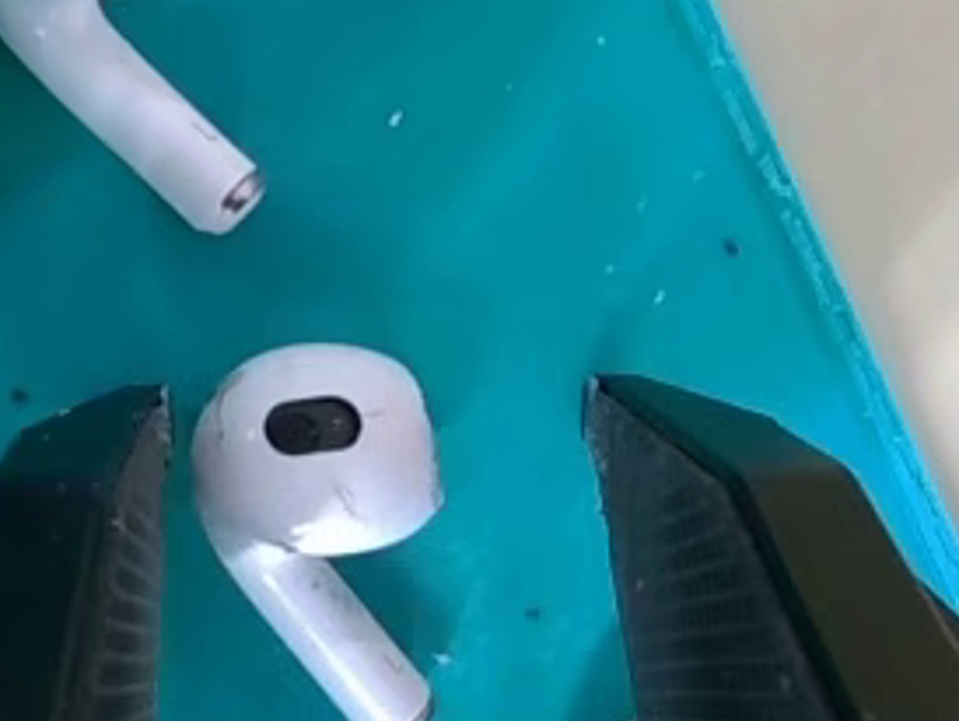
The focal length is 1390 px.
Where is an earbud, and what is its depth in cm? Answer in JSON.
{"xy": [309, 474], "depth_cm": 10.0}
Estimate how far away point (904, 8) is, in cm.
12.0
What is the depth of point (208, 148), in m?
0.105
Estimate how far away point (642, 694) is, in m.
0.091
